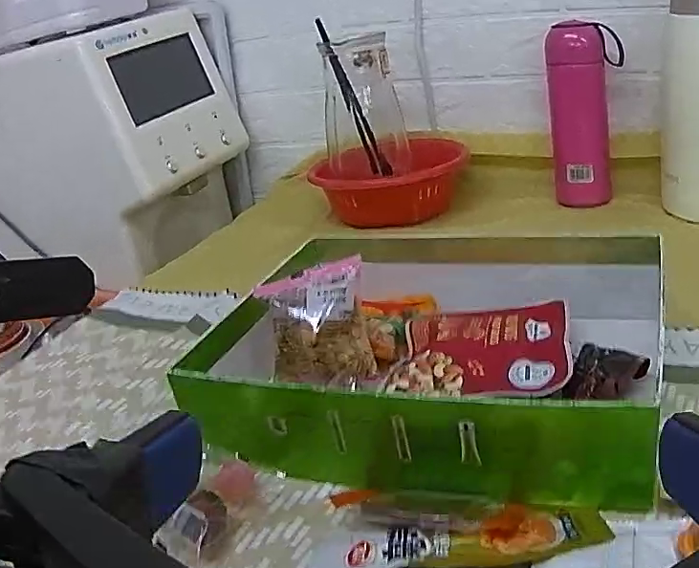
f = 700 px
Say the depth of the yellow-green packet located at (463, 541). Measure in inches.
It's 12.6in away.
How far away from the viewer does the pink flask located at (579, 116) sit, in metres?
It's 0.709m away.
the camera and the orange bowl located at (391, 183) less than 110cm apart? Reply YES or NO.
YES
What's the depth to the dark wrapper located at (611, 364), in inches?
16.4in, roughly.
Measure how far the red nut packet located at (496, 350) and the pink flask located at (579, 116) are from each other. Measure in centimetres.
Around 38.1cm, point to point.
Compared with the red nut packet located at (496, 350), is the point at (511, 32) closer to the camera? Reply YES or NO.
NO
